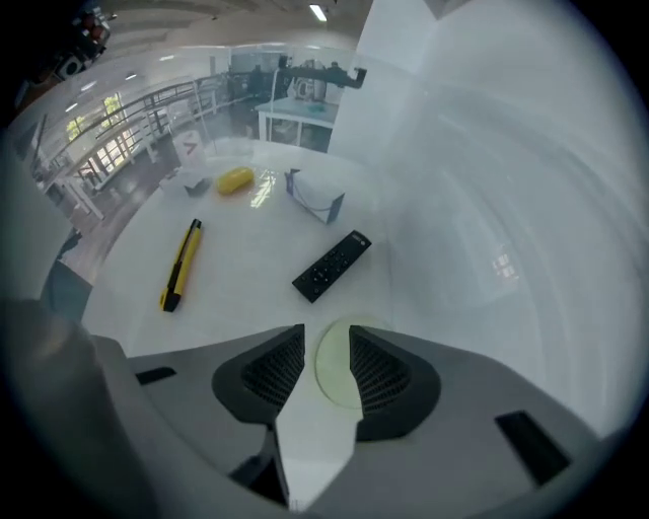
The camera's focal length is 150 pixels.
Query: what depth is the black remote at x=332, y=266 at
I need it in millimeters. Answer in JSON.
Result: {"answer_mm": 260}
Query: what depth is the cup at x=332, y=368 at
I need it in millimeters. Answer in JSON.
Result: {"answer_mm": 198}
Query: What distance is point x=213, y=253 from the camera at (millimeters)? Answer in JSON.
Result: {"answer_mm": 236}
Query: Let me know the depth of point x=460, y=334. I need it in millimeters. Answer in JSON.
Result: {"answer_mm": 136}
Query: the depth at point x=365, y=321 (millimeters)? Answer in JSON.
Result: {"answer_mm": 239}
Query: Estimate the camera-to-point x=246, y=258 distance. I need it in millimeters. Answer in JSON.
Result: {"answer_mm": 246}
